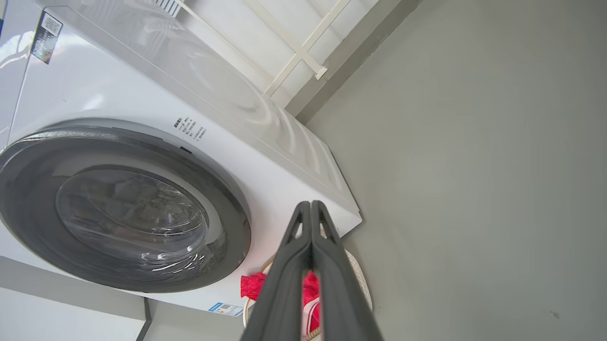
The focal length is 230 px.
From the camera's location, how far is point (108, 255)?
1.907 ft

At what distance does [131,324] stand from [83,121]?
197.4cm

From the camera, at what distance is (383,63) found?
1012mm

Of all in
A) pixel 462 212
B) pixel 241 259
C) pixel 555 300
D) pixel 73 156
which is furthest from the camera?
pixel 241 259

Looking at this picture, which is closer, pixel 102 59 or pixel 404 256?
pixel 102 59

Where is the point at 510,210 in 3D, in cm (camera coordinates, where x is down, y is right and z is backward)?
(3.7, 38.1, -41.4)

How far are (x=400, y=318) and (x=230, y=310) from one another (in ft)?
1.980

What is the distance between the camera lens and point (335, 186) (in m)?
0.663

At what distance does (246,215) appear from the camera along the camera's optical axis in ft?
1.653

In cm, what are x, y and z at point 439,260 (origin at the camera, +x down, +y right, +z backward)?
(14.3, 27.8, -46.8)

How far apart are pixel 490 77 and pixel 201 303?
106.6 cm

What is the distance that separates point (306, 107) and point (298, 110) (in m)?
0.053

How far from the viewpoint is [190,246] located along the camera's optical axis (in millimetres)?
614

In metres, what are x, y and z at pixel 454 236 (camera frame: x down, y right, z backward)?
(0.094, 0.307, -0.468)

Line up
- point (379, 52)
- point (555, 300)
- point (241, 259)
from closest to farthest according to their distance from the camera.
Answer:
point (555, 300) → point (241, 259) → point (379, 52)

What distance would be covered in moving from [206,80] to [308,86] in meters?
0.921

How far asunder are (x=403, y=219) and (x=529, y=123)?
322mm

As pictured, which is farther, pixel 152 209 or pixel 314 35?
pixel 314 35

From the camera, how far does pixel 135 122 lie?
395 millimetres

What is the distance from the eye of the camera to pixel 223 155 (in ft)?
1.485

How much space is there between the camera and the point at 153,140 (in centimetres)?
38.0

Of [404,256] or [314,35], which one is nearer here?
[404,256]

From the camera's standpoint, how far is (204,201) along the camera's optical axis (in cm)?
47.2
